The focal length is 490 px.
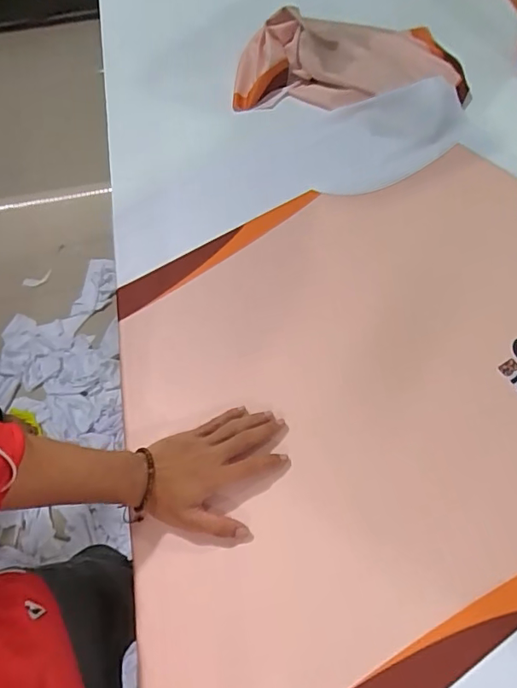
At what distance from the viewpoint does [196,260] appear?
0.677 metres

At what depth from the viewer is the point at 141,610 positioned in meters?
0.512

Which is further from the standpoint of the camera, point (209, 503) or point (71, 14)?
point (71, 14)

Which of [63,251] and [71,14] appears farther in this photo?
[71,14]

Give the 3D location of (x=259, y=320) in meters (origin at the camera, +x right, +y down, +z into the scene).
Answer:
(0.002, -0.033, 0.660)

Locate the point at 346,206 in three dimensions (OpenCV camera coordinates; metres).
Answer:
(0.122, -0.190, 0.677)

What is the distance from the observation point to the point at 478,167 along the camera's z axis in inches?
27.49

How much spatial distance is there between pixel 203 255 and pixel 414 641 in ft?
1.667

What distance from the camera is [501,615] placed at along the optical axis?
0.488 metres

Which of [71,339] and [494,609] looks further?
[71,339]

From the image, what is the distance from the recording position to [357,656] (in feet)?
1.597

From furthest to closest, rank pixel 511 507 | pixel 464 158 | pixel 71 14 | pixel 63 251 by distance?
pixel 71 14, pixel 63 251, pixel 464 158, pixel 511 507

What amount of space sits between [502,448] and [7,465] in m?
0.513

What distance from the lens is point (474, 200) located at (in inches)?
26.24

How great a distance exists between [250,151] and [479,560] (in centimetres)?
61.1

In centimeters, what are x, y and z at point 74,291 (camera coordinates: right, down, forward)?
(-63.3, -18.0, 169.4)

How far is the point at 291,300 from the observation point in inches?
26.04

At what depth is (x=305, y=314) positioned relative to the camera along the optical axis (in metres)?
0.657

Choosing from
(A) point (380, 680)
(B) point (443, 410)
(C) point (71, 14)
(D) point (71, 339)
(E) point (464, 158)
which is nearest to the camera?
(A) point (380, 680)

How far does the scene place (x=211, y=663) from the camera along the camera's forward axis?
1.617ft

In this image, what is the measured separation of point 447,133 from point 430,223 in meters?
0.184

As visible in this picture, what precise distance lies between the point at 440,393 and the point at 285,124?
45.9 centimetres

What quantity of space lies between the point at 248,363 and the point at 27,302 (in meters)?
1.361
